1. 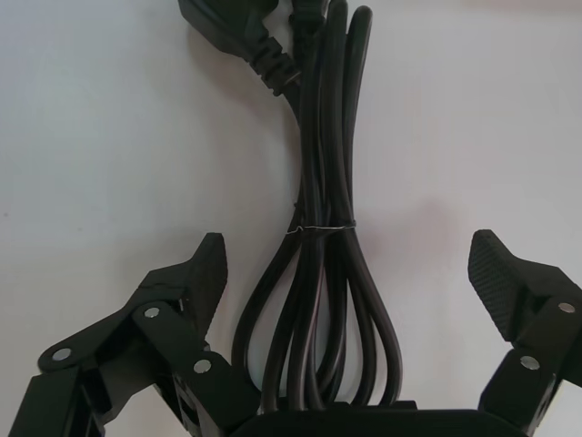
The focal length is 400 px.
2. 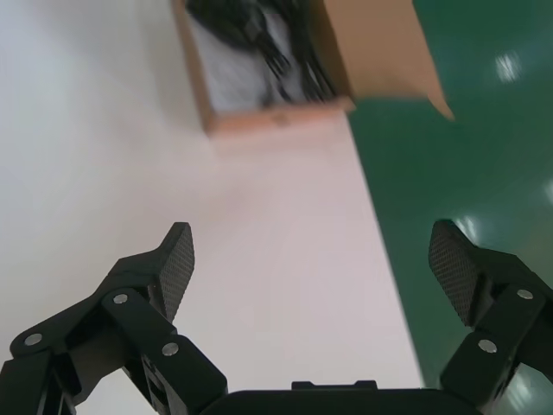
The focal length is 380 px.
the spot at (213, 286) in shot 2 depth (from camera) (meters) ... 0.39
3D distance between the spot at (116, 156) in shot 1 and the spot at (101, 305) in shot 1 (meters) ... 0.05
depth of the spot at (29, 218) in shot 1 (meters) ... 0.14
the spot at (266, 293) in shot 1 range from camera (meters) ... 0.15
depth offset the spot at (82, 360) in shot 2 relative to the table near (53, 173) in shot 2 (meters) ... -0.27
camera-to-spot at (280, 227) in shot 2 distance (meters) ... 0.43
